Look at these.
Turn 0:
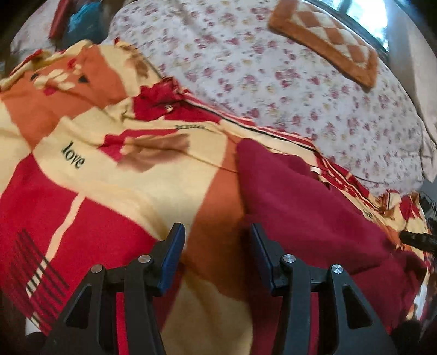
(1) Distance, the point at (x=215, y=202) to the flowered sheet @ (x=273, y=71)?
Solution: 391 millimetres
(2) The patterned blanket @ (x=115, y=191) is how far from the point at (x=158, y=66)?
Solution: 397 millimetres
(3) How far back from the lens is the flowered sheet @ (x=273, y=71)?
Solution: 357 millimetres
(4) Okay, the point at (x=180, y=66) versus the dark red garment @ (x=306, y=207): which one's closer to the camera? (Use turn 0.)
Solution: the dark red garment @ (x=306, y=207)
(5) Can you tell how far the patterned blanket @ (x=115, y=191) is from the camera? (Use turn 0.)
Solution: 143 millimetres
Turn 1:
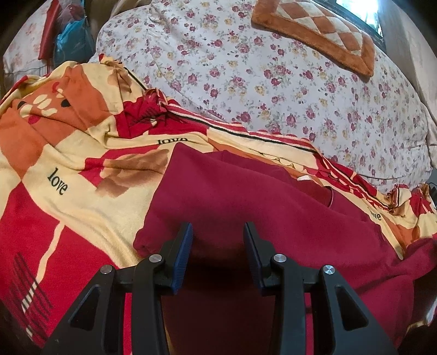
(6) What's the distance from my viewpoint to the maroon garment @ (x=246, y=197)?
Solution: 164 millimetres
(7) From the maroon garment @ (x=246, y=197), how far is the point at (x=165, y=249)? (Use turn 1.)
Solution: 97 millimetres
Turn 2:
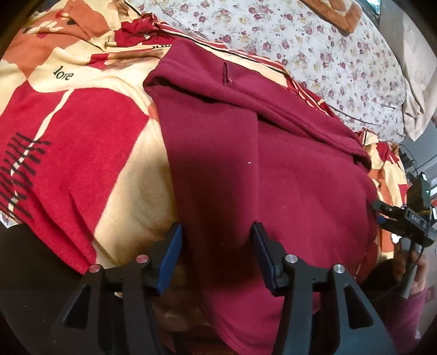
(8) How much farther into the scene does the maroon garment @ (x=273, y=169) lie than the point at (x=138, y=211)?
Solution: 45 millimetres
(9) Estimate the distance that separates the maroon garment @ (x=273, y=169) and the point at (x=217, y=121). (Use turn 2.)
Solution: 70 millimetres
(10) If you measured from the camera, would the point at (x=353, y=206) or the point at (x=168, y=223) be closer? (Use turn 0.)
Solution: the point at (x=168, y=223)
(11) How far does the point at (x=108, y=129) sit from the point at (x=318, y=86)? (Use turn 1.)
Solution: 495 millimetres
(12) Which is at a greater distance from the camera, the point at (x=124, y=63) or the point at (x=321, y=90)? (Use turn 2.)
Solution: the point at (x=321, y=90)
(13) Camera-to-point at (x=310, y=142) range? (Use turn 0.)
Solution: 384 millimetres
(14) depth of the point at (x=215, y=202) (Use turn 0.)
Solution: 184 millimetres
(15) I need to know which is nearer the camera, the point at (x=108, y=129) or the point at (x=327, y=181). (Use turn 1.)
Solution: the point at (x=108, y=129)
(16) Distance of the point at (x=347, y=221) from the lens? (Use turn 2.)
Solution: 161 millimetres
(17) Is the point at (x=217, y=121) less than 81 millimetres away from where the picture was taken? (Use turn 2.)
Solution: nope
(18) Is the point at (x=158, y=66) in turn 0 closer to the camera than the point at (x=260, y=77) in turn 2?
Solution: nope
